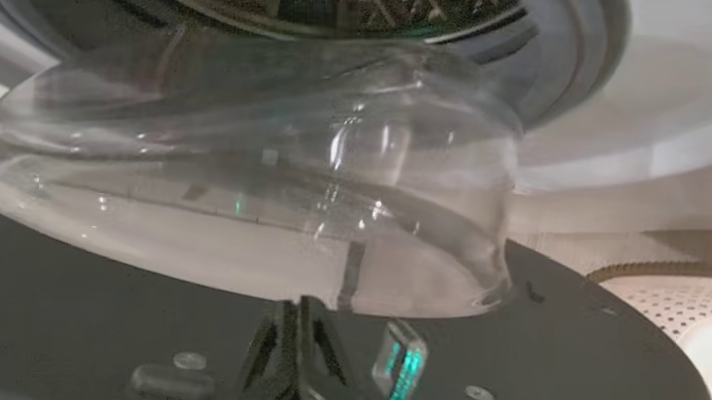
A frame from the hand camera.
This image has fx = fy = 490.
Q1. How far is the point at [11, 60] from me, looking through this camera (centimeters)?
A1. 29.9 centimeters

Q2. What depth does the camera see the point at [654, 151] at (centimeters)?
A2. 35.8 centimeters

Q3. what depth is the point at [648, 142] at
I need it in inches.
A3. 14.0 inches

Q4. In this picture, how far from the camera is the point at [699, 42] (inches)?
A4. 9.3 inches

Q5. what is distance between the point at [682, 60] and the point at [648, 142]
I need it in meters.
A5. 0.114 meters

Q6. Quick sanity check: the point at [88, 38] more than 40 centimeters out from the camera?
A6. no

